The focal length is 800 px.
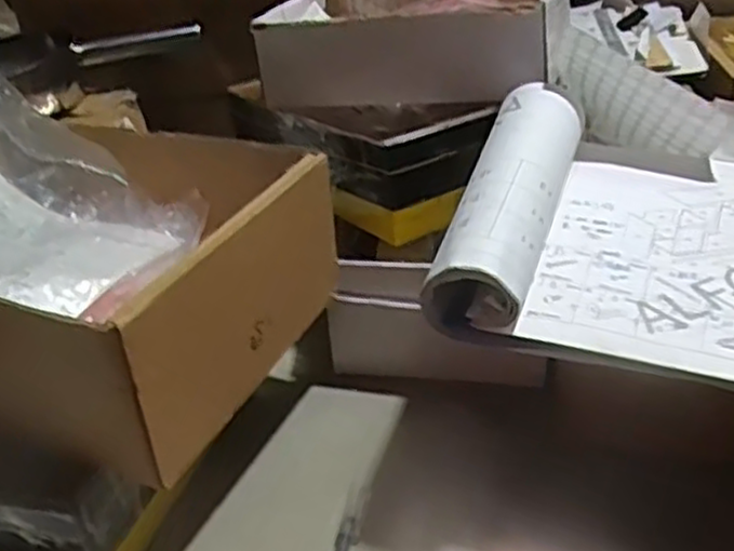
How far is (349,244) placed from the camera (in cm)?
65.2

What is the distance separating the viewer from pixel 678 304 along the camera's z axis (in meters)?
0.417

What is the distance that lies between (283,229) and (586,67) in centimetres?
24.3

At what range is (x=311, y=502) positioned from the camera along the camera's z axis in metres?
0.484

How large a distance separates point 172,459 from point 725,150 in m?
0.445

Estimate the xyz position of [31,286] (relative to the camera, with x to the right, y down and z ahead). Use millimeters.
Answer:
(-192, 6, 460)

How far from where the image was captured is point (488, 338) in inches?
16.38

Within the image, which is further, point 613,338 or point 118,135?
point 118,135

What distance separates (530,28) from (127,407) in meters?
0.364

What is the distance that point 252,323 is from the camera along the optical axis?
44.6 cm

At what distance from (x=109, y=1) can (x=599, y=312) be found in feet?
1.894

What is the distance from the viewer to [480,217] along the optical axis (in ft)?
1.390

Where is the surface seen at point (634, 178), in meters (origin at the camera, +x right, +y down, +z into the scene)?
(0.175, -0.064, 0.525)

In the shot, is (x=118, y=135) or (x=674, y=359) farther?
(x=118, y=135)

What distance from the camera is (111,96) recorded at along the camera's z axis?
0.725 metres

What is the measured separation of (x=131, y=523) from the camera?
1.437ft

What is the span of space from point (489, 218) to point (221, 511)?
0.789ft

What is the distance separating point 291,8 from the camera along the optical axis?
2.220ft

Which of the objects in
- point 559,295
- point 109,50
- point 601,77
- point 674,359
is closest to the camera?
point 674,359

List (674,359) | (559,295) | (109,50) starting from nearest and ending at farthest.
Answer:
(674,359), (559,295), (109,50)

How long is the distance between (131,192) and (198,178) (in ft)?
0.158

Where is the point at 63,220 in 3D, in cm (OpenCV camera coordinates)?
(-19.8, -3.6, 52.4)

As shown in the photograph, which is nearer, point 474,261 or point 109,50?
point 474,261
